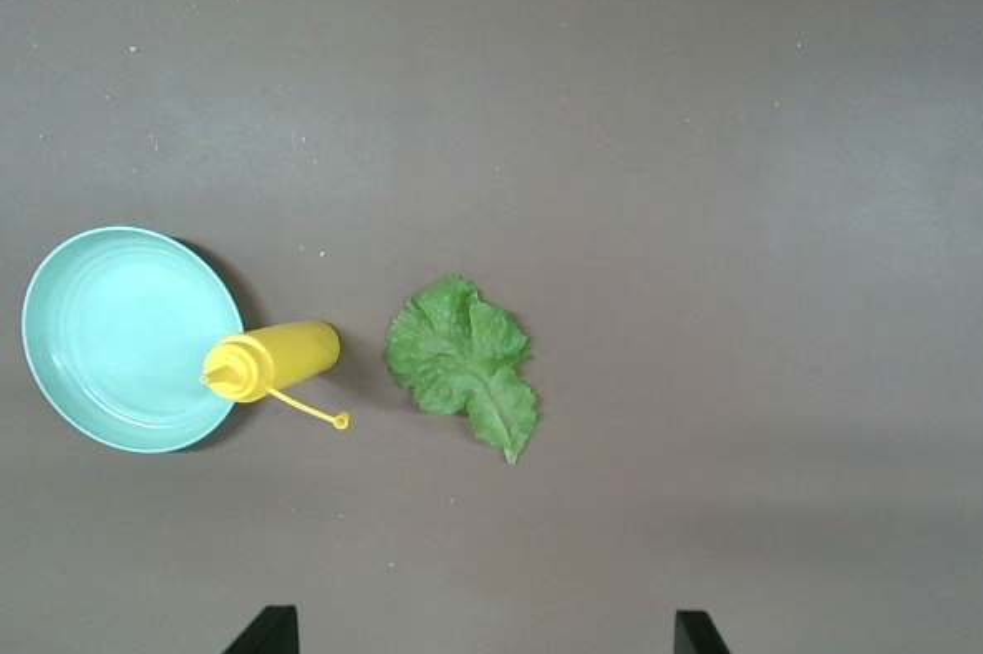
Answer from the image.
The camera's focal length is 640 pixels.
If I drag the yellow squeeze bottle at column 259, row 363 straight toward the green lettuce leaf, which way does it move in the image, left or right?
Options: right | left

right

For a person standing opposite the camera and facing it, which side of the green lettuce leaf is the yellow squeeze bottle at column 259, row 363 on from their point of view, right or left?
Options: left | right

right

